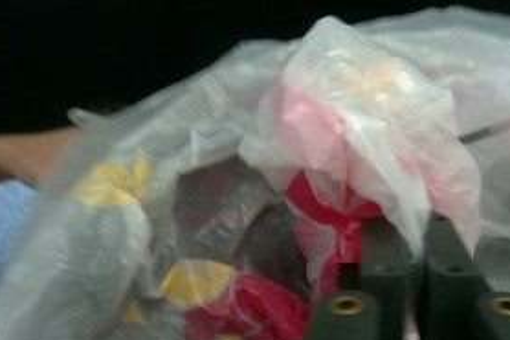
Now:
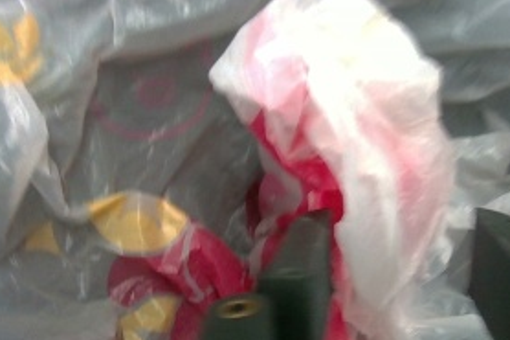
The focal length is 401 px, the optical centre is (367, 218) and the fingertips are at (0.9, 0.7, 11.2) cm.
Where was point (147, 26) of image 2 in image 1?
[213, 147]
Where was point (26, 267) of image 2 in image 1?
[125, 335]
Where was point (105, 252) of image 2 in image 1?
[175, 313]
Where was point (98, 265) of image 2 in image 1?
[173, 325]
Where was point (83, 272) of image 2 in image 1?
[164, 333]
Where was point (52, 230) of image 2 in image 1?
[137, 306]
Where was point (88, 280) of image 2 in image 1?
[169, 338]
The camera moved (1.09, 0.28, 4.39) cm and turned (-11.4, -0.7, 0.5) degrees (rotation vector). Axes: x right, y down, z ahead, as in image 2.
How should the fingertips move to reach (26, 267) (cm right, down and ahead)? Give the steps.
Same point in image 1: (125, 335)
Lens distortion: small
Corrected for the turn = (125, 335) rotated by (11.4, 0.7, -0.5) degrees = (141, 254)
Disparity in x = 141 - 26 = 115 px
Pixels from centre = 141 - 367 = -226 px
Depth = (focal length * move right - pixels from centre * move ahead) / disparity = (401 * 1.09 - (-226) * 4.39) / 115 = (437.09 - (-992.14)) / 115 = 1429.23 / 115 = 12.4 cm
Right of the camera ~ -10.7 cm
Down from the camera ~ 1.5 cm
Offset = (right, down, depth) - fingertips = (-10.7, 1.5, 12.4) - (0.9, 0.7, 11.2) = (-11.6, 0.8, 1.2) cm
Between the fingers? no
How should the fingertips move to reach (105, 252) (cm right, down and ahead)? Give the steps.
Same point in image 1: (175, 313)
Lens distortion: small
Corrected for the turn = (175, 313) rotated by (11.4, 0.7, -0.5) degrees = (186, 233)
Disparity in x = 186 - 105 = 81 px
Pixels from centre = 186 - 367 = -181 px
Depth = (focal length * move right - pixels from centre * move ahead) / disparity = (401 * 1.09 - (-181) * 4.39) / 81 = (437.09 - (-794.59)) / 81 = 1231.68 / 81 = 15.2 cm
Right of the camera = (x - centre x) * depth / focal length = (105 - 367) * 15.2 / 401 = -9.9 cm
Down from the camera = (y - centre y) * depth / focal length = (252 - 218) * 15.2 / 401 = 1.3 cm
Offset = (right, down, depth) - fingertips = (-9.9, 1.3, 15.2) - (0.9, 0.7, 11.2) = (-10.8, 0.6, 4.0) cm
Between the fingers? no
